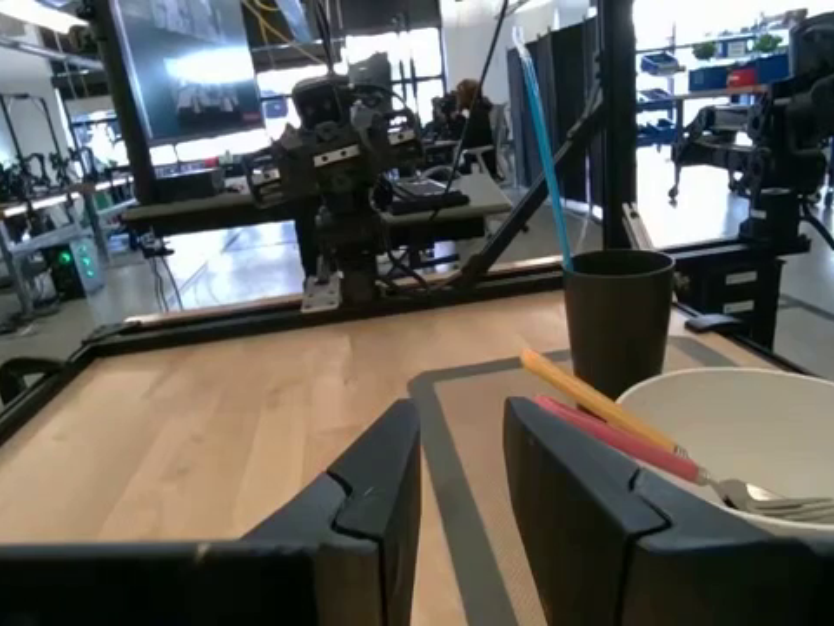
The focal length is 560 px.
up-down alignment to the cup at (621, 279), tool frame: 4.6 cm down.
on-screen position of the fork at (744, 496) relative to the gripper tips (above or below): Below.
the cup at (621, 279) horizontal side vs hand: Right.
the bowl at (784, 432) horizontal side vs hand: Right.
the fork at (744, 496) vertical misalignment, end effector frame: 14.6 cm down.
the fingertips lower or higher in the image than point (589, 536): Higher.
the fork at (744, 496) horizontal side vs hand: Right.
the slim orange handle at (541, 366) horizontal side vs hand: Right.
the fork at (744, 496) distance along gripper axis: 16.5 cm.
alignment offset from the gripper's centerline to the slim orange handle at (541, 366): 6.4 cm right, 7.3 cm down.
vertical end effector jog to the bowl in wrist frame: 12.5 cm down.
